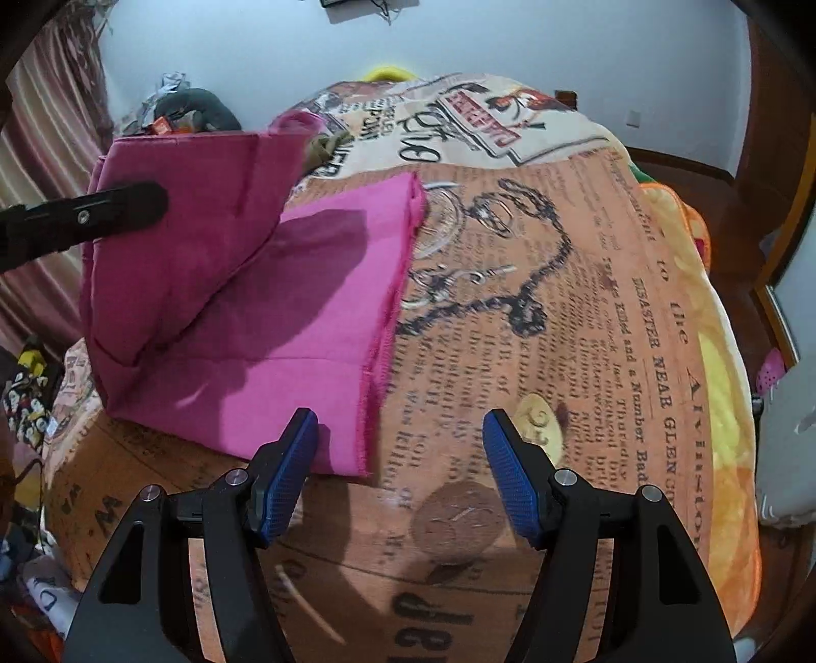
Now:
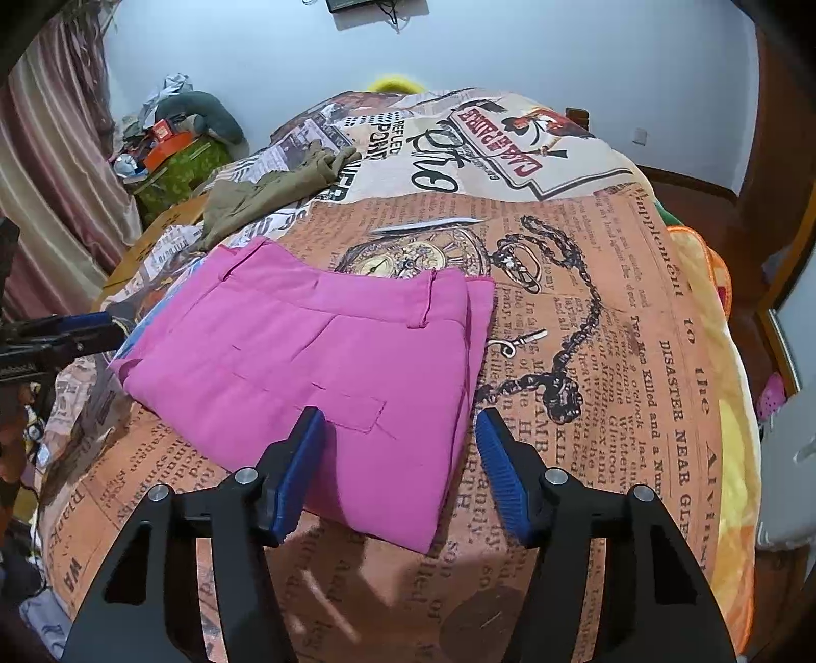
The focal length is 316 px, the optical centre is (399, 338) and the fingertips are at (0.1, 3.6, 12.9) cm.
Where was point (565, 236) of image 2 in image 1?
[539, 194]
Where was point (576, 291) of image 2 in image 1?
[547, 236]
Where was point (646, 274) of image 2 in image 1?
[617, 223]
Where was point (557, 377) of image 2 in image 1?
[522, 299]
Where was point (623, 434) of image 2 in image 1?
[596, 355]
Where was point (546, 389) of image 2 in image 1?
[512, 309]
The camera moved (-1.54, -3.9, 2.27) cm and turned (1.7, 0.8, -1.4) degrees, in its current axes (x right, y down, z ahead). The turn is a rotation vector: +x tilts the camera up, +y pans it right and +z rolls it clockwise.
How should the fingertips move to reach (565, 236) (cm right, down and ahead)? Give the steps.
In image 1: (539, 194)
Lens distortion: large, but it mostly cancels out here
With the camera's turn undone = (539, 194) rotated by (-1.7, -0.8, 1.4) degrees = (535, 209)
Shift in x = 535 - 565 = -30 px
Pixels from centre = 535 - 399 = 136 px
Depth = (focal length * move right - pixels from centre * move ahead) / shift = (316 * (-1.54) - 136 * 2.27) / (-30) = (-486.64 - 308.72) / (-30) = -795.36 / (-30) = 26.5 cm
Right of the camera: about 16.2 cm
Down from the camera: about -9.9 cm
From the fingertips = (right, down, depth) - fingertips = (16.2, -9.9, 26.5) - (0.1, 3.6, 12.9) = (16.1, -13.5, 13.6) cm
Between the fingers? no
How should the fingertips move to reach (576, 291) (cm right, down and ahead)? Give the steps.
In image 1: (547, 236)
Lens distortion: too large to triangulate
Estimated depth: about 21.3 cm
Right of the camera: about 13.6 cm
Down from the camera: about -3.6 cm
From the fingertips = (right, down, depth) - fingertips = (13.6, -3.6, 21.3) - (0.1, 3.6, 12.9) = (13.5, -7.2, 8.4) cm
Between the fingers? no
